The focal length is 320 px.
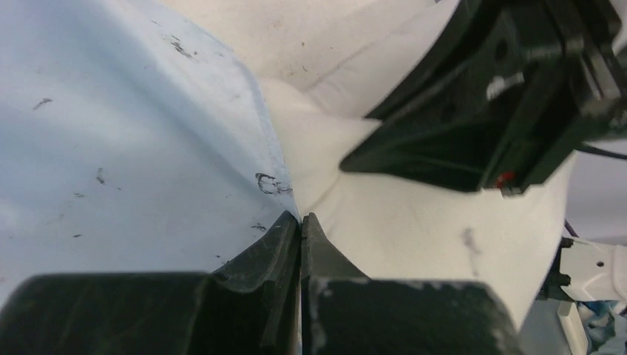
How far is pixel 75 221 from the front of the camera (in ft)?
0.70

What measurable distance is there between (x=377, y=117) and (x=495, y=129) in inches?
2.40

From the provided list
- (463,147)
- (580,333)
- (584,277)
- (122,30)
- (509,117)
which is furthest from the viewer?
(580,333)

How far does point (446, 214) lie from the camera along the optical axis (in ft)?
0.72

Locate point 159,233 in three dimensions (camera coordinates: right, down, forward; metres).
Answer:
(-0.110, 0.037, 0.230)

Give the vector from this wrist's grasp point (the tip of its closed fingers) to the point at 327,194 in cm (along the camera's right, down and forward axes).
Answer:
(1.5, -1.0, 4.0)

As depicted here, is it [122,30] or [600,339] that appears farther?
[600,339]

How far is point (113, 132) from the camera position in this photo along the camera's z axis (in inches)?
8.61

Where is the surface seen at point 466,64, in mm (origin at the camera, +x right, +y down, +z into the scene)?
(67, -50, 136)

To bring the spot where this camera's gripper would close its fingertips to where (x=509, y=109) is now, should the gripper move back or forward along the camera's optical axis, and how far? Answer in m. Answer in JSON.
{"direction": "back", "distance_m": 0.028}

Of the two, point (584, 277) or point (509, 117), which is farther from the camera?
point (584, 277)

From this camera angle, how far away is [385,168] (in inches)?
7.49

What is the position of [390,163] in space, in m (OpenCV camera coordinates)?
(0.045, -0.011, 0.184)

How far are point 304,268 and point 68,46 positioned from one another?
0.24 meters

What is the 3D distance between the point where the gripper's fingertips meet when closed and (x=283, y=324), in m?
0.07

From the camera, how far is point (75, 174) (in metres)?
0.21

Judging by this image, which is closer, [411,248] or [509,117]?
[509,117]

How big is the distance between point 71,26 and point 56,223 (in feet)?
0.43

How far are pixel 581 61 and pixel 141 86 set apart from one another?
231 mm

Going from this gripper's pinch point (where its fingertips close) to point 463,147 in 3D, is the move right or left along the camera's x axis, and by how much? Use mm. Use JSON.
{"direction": "right", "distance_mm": 82}

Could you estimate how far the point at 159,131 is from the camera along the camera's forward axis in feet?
0.72

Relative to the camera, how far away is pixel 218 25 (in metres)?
0.31

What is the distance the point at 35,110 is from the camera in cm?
20.1

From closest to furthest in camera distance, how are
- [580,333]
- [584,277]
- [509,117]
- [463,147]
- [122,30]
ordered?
[509,117] < [463,147] < [122,30] < [584,277] < [580,333]

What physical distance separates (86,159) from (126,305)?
22.8 centimetres

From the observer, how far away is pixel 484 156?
16.0 cm

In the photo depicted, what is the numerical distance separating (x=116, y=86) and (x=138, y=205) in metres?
0.08
